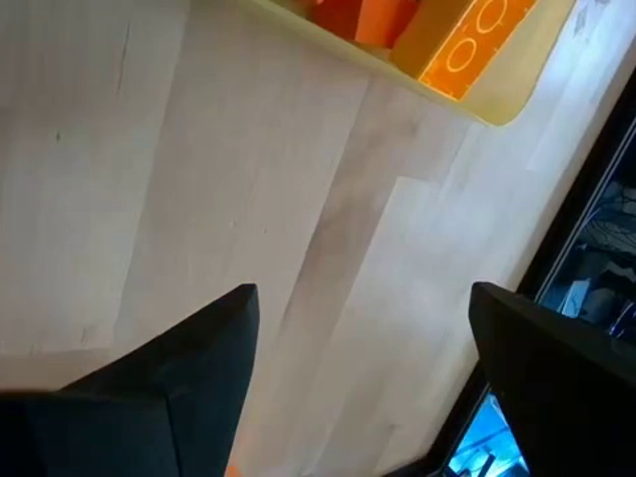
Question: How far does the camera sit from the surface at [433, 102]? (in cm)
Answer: The camera is 24.7cm from the surface at [433, 102].

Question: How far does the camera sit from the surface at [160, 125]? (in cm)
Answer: The camera is 16.7cm from the surface at [160, 125].

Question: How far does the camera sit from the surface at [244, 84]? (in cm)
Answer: The camera is 17.9cm from the surface at [244, 84].

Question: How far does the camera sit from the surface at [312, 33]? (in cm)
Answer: The camera is 18.4cm from the surface at [312, 33].

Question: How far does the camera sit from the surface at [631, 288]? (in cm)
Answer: The camera is 298.6cm from the surface at [631, 288].

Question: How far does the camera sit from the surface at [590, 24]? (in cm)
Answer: The camera is 30.1cm from the surface at [590, 24].

